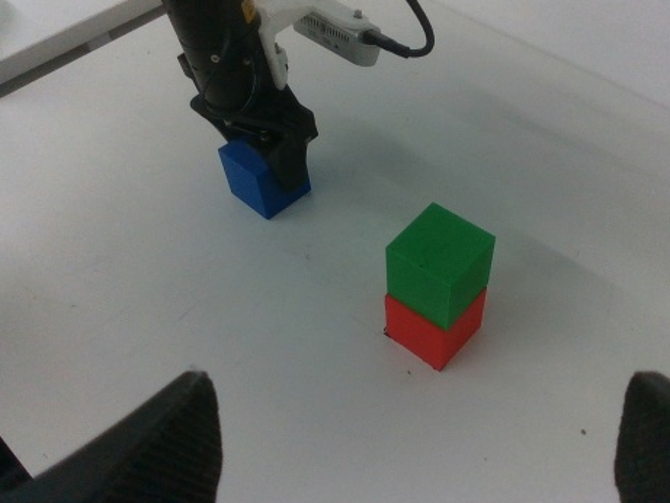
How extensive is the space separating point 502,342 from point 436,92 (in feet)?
0.948

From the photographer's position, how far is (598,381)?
44.5cm

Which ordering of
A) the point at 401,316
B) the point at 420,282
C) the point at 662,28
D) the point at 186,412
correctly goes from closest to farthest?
the point at 186,412, the point at 420,282, the point at 401,316, the point at 662,28

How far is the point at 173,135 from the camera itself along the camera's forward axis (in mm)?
645

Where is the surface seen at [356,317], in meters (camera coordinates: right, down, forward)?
(0.016, 0.050, 0.495)

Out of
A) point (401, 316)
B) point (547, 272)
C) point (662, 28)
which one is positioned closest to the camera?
point (401, 316)

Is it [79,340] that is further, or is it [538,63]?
[538,63]

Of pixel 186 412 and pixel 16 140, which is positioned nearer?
pixel 186 412

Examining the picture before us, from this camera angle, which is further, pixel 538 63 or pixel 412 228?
pixel 538 63

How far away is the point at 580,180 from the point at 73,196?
0.449m

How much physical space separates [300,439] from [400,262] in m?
0.140

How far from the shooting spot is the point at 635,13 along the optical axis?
1.899 feet

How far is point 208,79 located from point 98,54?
33.5 centimetres

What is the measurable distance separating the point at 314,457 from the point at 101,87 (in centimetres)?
46.4

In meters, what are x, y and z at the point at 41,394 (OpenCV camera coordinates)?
(-0.206, 0.101, 0.484)

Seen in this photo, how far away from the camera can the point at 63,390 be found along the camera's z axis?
1.591 ft

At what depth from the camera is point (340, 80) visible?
673mm

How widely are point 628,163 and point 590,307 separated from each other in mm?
167

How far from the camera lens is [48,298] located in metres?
0.537

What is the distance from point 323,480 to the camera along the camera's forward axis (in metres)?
0.424

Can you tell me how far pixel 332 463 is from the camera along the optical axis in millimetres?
431

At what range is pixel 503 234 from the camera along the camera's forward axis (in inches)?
20.98

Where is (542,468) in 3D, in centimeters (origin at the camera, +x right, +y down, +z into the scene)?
(13.2, 13.8, 41.2)
